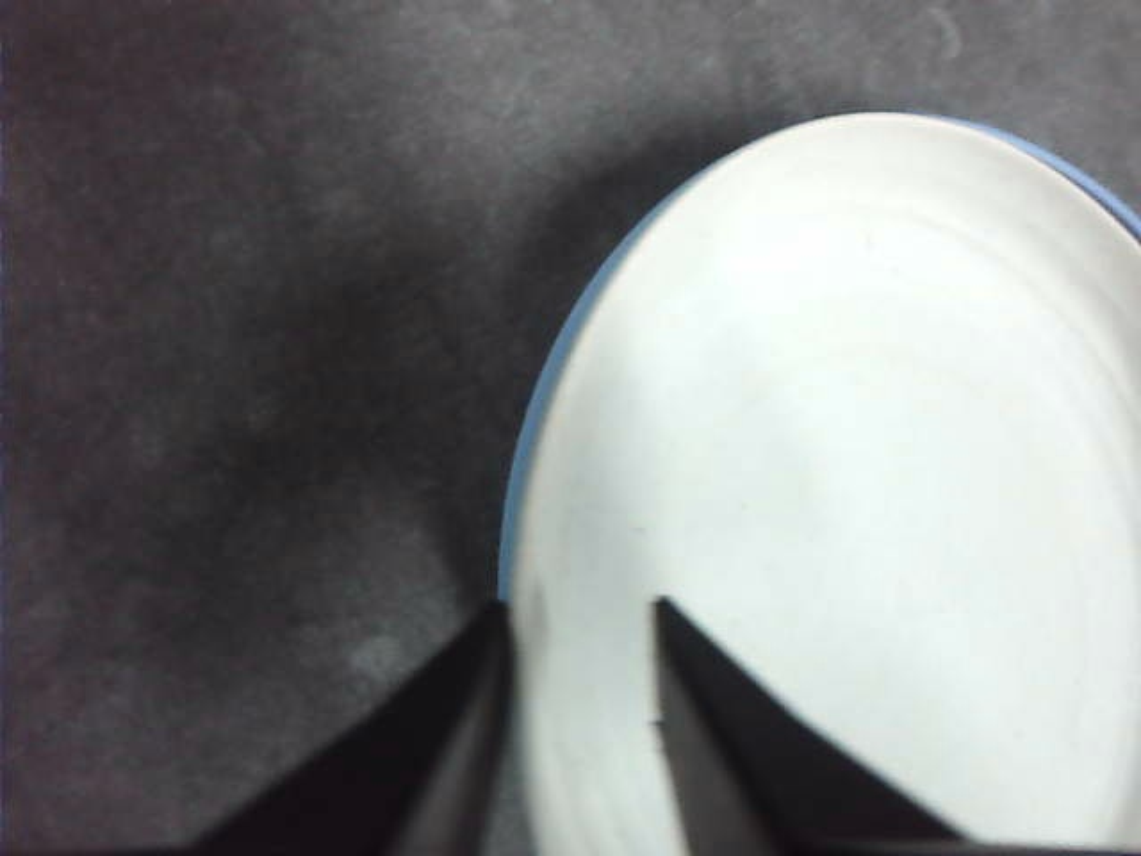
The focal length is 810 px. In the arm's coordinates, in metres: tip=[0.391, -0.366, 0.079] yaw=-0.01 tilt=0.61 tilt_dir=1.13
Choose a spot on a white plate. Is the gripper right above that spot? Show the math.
White plate: at (838, 448)
Spot straight below the gripper: (551, 617)
Gap right in the image: about 0.070 m
Gap up in the image: about 0.036 m
Image right, in the arm's axes = (cos(yaw), sin(yaw)) = (cos(-0.01), sin(-0.01)) = (1.000, -0.010)
Image up, in the arm's axes = (-sin(yaw), cos(yaw)) = (0.010, 1.000)
Move = gap right * image right + gap up * image up = 0.070 * (1.000, -0.010) + 0.036 * (0.010, 1.000) = (0.070, 0.035) m
Goal = tip + move = (0.391, -0.366) + (0.070, 0.035) = (0.461, -0.331) m
Distance to move = sqrt(0.070^2 + 0.035^2) = 0.078 m
Lined up (within 0.02 m)? 0.078 >= 0.02, so no
